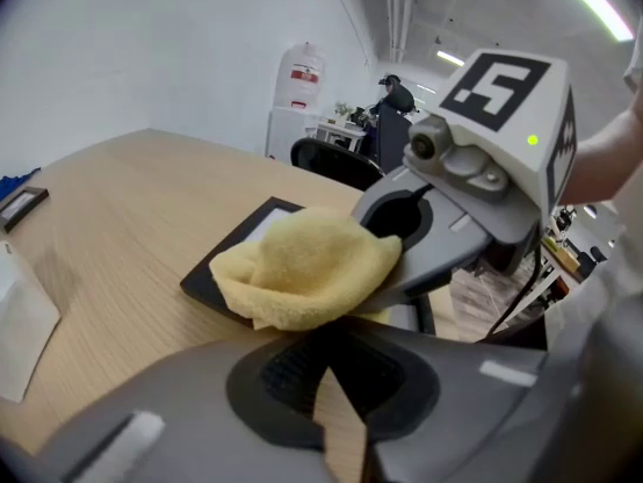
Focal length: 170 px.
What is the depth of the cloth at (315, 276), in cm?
8.0
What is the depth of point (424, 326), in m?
0.128
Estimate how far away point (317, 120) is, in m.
1.252
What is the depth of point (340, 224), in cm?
8.6
